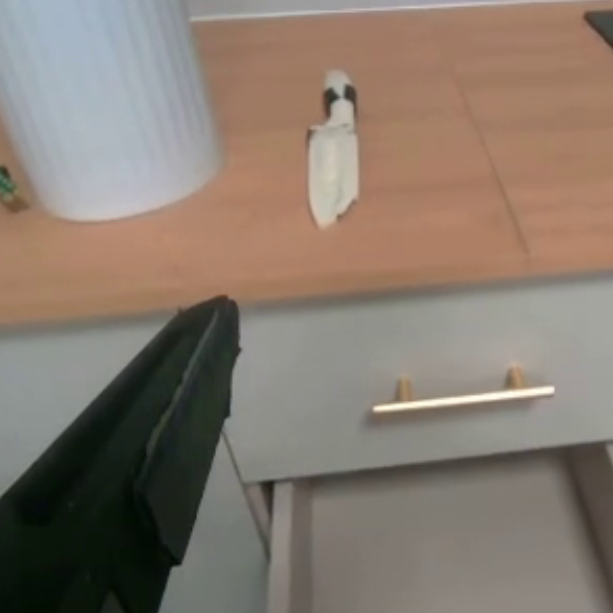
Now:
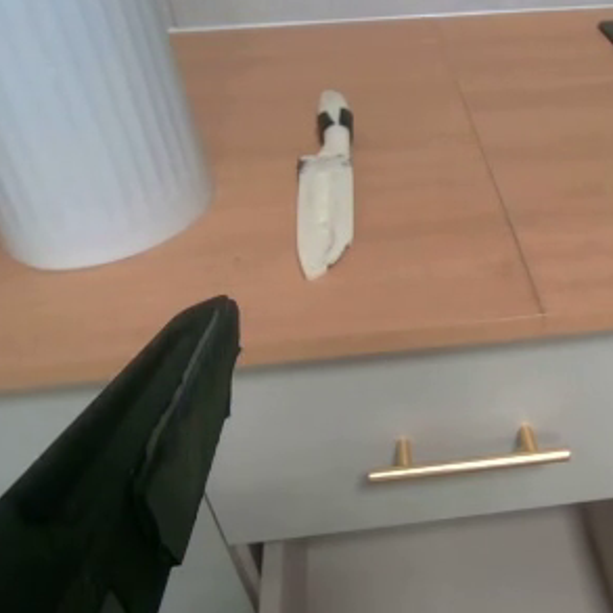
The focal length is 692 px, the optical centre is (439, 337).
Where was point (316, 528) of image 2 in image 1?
[323, 467]
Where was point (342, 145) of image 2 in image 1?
[347, 116]
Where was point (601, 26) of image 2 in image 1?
[586, 15]
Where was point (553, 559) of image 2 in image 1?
[542, 509]
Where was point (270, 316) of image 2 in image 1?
[285, 258]
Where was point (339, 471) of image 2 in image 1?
[347, 407]
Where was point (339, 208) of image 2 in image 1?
[345, 168]
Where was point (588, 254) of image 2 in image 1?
[570, 206]
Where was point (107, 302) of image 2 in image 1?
[138, 247]
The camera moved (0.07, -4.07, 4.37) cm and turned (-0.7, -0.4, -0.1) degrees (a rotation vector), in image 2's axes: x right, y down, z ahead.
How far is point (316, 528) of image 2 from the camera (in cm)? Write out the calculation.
Match in image 1: (323, 467)
Lens distortion: small
Corrected for the turn = (323, 467) rotated by (0.7, 0.4, 0.1) degrees = (328, 458)
Disparity in y = 458 − 528 = -70 px
Pixels from centre = 458 − 337 = 121 px
Depth = (focal length × move down − pixels from centre × move ahead) ÷ disparity = (692 × (-4.07) − 121 × 4.37) ÷ (-70) = (-2816.44 − 528.77) ÷ (-70) = -3345.21 ÷ (-70) = 47.8 cm
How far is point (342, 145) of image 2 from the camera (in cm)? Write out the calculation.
Match in image 1: (347, 116)
Lens distortion: small
Corrected for the turn = (347, 116) rotated by (0.7, 0.4, 0.1) degrees = (352, 107)
Disparity in y = 107 − 145 = -38 px
Pixels from centre = 107 − 337 = -230 px
Depth = (focal length × move down − pixels from centre × move ahead) ÷ disparity = (692 × (-4.07) − (-230) × 4.37) ÷ (-38) = (-2816.44 − (-1005.1)) ÷ (-38) = -1811.34 ÷ (-38) = 47.7 cm
